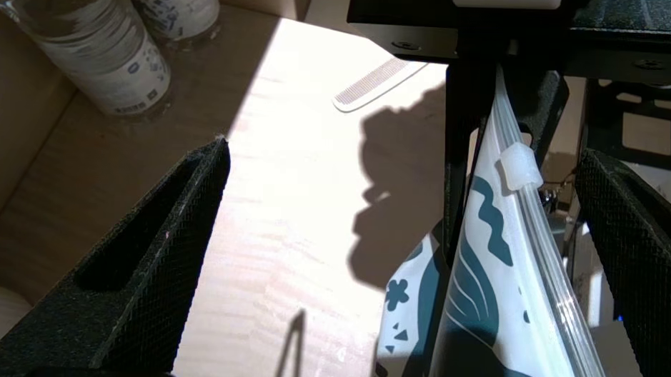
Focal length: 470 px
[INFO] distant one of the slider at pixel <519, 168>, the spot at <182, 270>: the slider at pixel <519, 168>
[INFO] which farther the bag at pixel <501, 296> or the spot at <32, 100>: the spot at <32, 100>
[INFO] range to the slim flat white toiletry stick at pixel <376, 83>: 43.2 centimeters
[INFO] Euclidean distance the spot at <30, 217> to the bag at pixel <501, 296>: 40.8 centimeters
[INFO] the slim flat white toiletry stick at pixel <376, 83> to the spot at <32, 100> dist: 29.2 centimeters
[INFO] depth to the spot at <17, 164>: 40.0 centimeters
